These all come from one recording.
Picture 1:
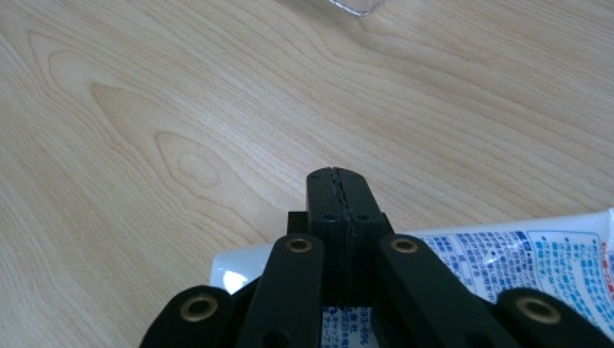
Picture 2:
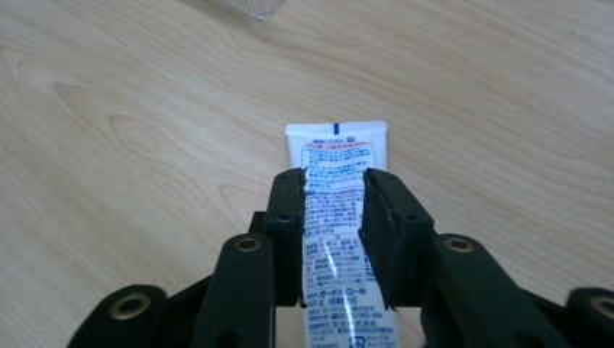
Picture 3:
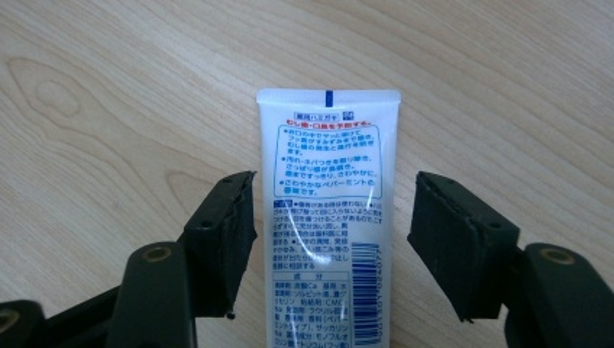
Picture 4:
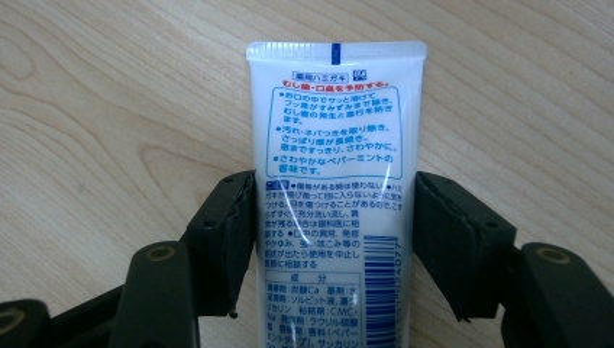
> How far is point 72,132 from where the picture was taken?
Around 11.7 centimetres.
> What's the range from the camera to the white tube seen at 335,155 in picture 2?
Around 18.3 centimetres.
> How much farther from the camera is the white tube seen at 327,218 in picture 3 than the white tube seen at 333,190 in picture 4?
2.2 centimetres.
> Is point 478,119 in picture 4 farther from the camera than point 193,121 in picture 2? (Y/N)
N.
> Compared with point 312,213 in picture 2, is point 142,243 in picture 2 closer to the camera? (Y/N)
N.
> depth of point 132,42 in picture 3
Around 14.8 centimetres.
